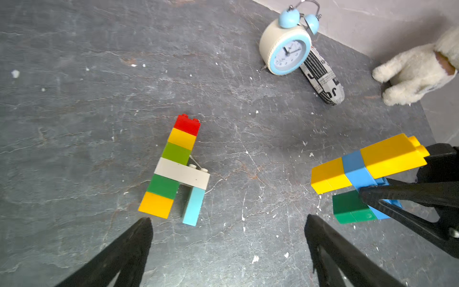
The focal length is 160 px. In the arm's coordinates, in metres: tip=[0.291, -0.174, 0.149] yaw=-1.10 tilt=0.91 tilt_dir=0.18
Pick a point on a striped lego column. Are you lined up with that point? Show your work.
Striped lego column: pixel (173, 171)
Where the gripper would land if lowered straight down: (198, 217)
Gap right in the picture ≈ -0.033 m
Gap up in the picture ≈ 0.048 m
Picture right, in the arm's axes = (cos(yaw), sin(yaw)) = (cos(-1.10), sin(-1.10)) = (0.454, -0.891)
Picture up, in the arm's axes = (-sin(yaw), cos(yaw)) = (0.891, 0.454)
Move = gap right × picture right + gap up × picture up = -0.033 × (0.454, -0.891) + 0.048 × (0.891, 0.454) = (0.028, 0.051) m
New position = tip + move = (0.291, -0.174) + (0.028, 0.051) = (0.319, -0.123) m
Length of the move = √(0.028² + 0.051²) = 0.058 m
Lined up (within 0.02 m)? 0.058 ≥ 0.02, so no
